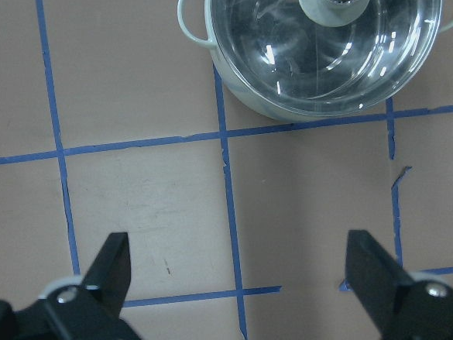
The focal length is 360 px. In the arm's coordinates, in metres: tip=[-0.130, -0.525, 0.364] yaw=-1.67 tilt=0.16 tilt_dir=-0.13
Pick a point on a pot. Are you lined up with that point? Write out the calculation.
Pot: pixel (267, 100)
Going straight down, the gripper lands at: (224, 167)
Offset right in the image ~ 0.043 m
Offset up in the image ~ 0.083 m
Image right, in the arm's axes = (cos(yaw), sin(yaw)) = (cos(-1.67), sin(-1.67)) = (-0.099, -0.995)
Image up, in the arm's axes = (-sin(yaw), cos(yaw)) = (0.995, -0.099)
Move = offset right * image right + offset up * image up = 0.043 * (-0.099, -0.995) + 0.083 * (0.995, -0.099) = (0.078, -0.051) m
New position = tip + move = (-0.130, -0.525) + (0.078, -0.051) = (-0.052, -0.576) m
Distance to move = sqrt(0.078**2 + (-0.051)**2) = 0.093 m
Lined up (within 0.02 m)? 0.093 >= 0.02, so no
